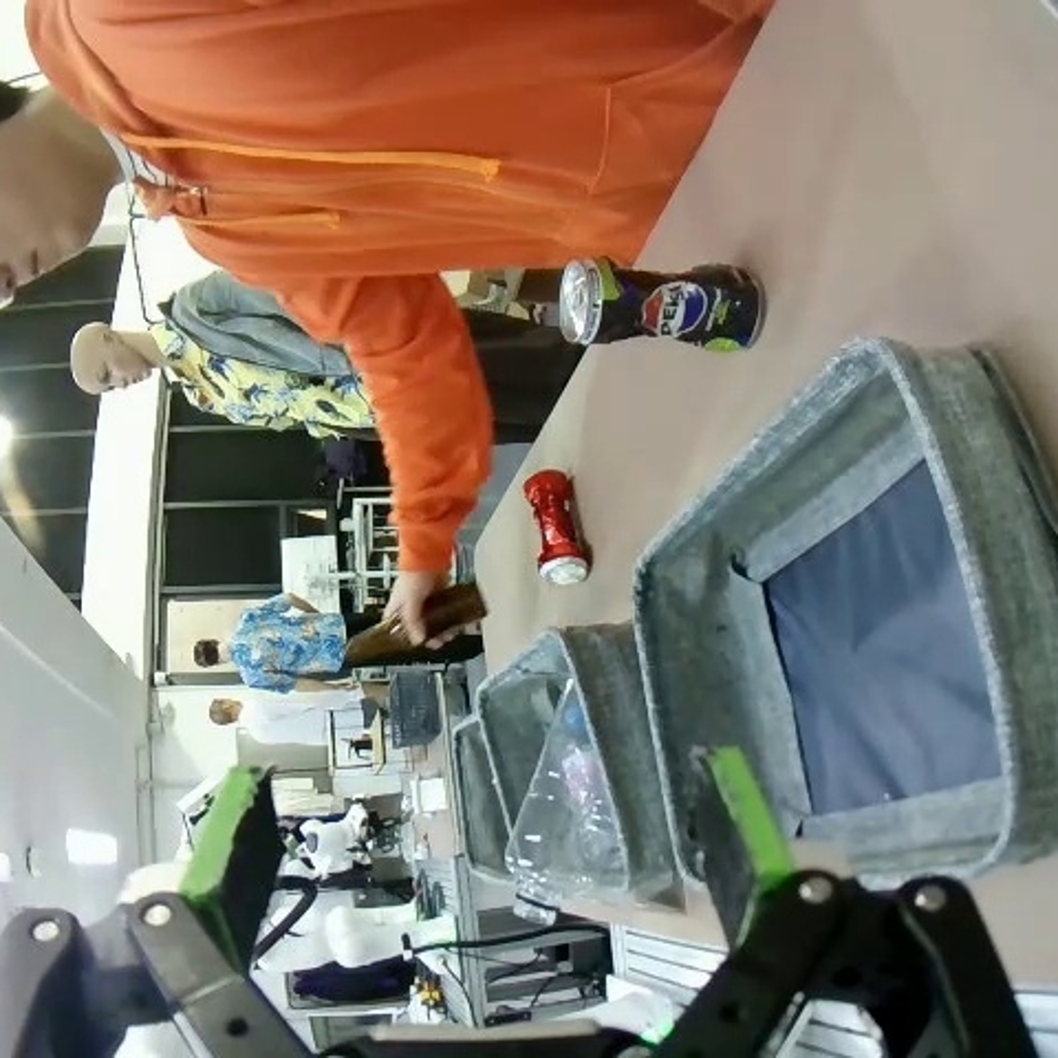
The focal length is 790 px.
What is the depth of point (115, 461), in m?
5.376
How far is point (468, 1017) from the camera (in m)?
2.137
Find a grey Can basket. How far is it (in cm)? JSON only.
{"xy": [818, 439], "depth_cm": 37.3}
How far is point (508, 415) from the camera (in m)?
1.824
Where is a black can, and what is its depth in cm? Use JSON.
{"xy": [706, 307], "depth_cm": 49.3}
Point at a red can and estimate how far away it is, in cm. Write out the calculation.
Position in the image: (565, 563)
Edge pixels: (547, 470), (567, 583)
Size in pixels = √((567 − 547)² + (583 − 470)²) = 115 px
Actual size ≈ 12.8 cm
Distance = focal length × actual size / size in pixels = 790 × 12.8 / 115 = 87.9 cm
